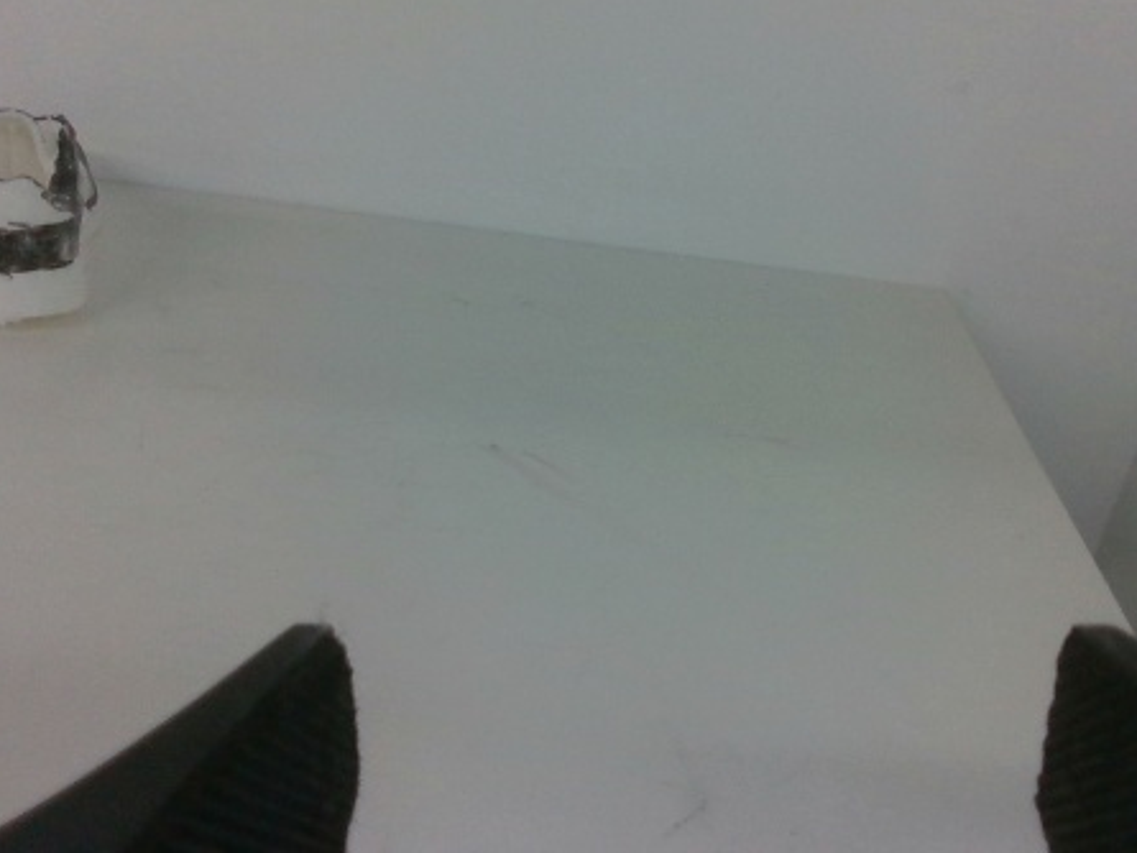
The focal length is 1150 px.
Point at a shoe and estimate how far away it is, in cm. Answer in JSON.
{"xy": [16, 215], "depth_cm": 45.8}
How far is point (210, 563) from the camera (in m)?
0.367
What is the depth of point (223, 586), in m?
0.359
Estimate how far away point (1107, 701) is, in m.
0.105
